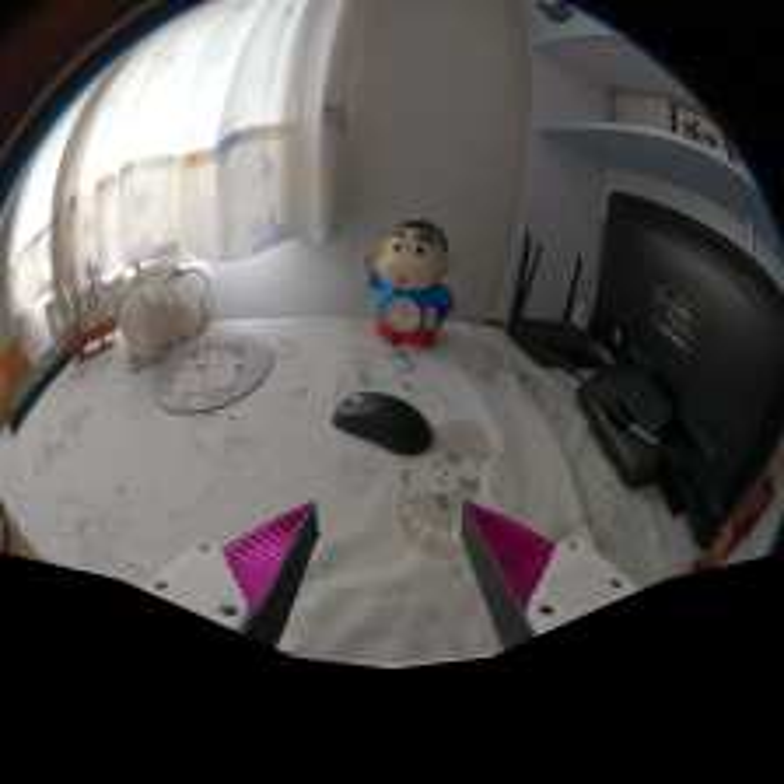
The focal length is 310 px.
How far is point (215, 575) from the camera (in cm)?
7.5
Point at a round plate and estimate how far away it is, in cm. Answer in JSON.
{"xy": [208, 372], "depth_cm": 43.5}
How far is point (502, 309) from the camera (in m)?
0.833
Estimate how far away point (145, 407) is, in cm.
35.1
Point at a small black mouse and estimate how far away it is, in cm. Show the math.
Location: (386, 421)
Edges: (343, 402), (433, 441)
Span in pixels = √((433 − 343)² + (441 − 402)²) = 98 px
Physical span ≈ 12.0 cm
Depth = focal length × physical span / span in pixels = 310 × 12.0 / 98 = 38.0 cm
